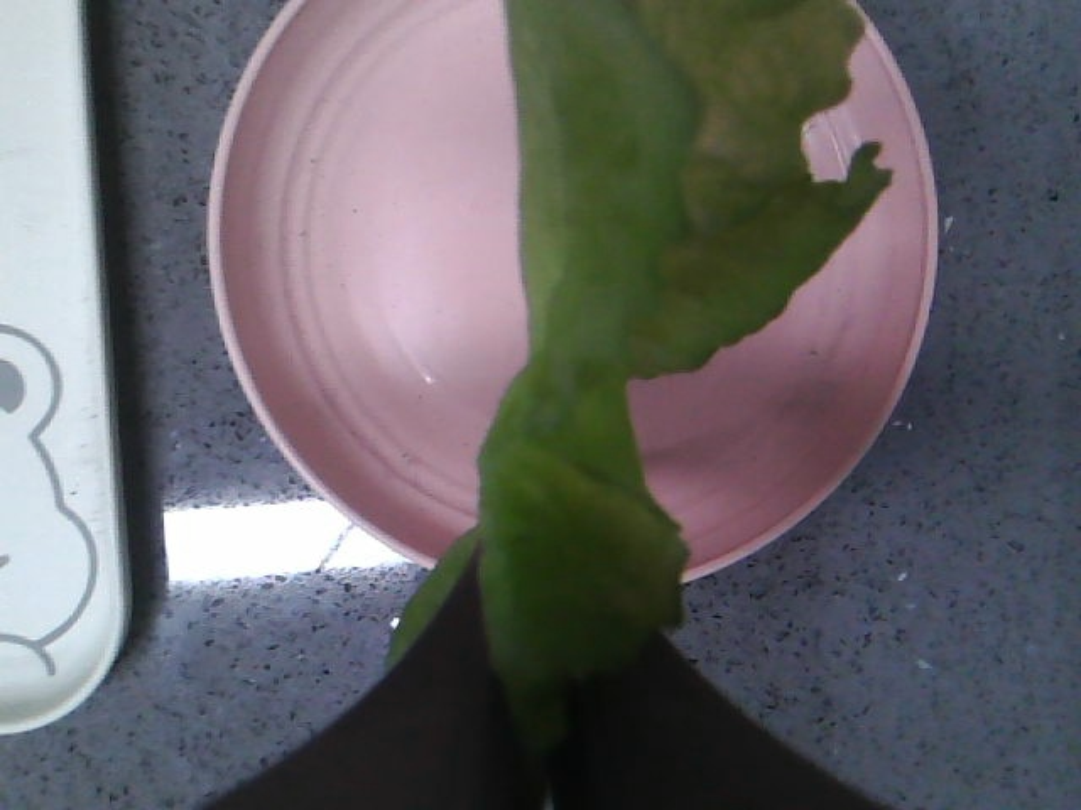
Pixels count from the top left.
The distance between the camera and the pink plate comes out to 24.6cm.
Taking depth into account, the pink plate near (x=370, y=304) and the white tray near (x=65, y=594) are 11.9cm apart.
